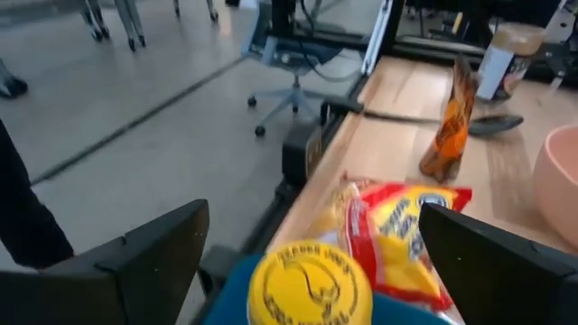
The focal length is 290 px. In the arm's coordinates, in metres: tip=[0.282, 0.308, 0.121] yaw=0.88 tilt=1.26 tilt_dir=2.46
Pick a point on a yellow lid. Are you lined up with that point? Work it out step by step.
Yellow lid: at (320, 280)
Going straight down, the gripper lands at: (314, 242)
Offset right in the image ≈ 0.001 m
Offset up in the image ≈ -0.016 m
Image right, in the arm's axes = (cos(yaw), sin(yaw)) = (cos(0.88), sin(0.88)) = (0.637, 0.771)
Image up, in the arm's axes = (-sin(yaw), cos(yaw)) = (-0.771, 0.637)
Move = offset right × image right + offset up × image up = 0.001 × (0.637, 0.771) + (-0.016) × (-0.771, 0.637) = (0.013, -0.009) m
Target = tip + move = (0.282, 0.308) + (0.013, -0.009) = (0.295, 0.299) m
Length of the move = √(0.013² + (-0.009)²) = 0.016 m
Lined up (within 0.02 m)? 0.016 < 0.02, so yes
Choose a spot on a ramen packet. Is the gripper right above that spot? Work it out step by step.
Ramen packet: at (366, 222)
Going straight down, the gripper lands at: (314, 242)
Offset right in the image ≈ 0.042 m
Offset up in the image ≈ 0.059 m
Image right, in the arm's axes = (cos(yaw), sin(yaw)) = (cos(0.88), sin(0.88)) = (0.637, 0.771)
Image up, in the arm's axes = (-sin(yaw), cos(yaw)) = (-0.771, 0.637)
Move = offset right × image right + offset up × image up = 0.042 × (0.637, 0.771) + 0.059 × (-0.771, 0.637) = (-0.019, 0.070) m
Target = tip + move = (0.282, 0.308) + (-0.019, 0.070) = (0.263, 0.378) m
Length of the move = √((-0.019)² + 0.070²) = 0.073 m
Lined up (within 0.02 m)? 0.073 ≥ 0.02, so no
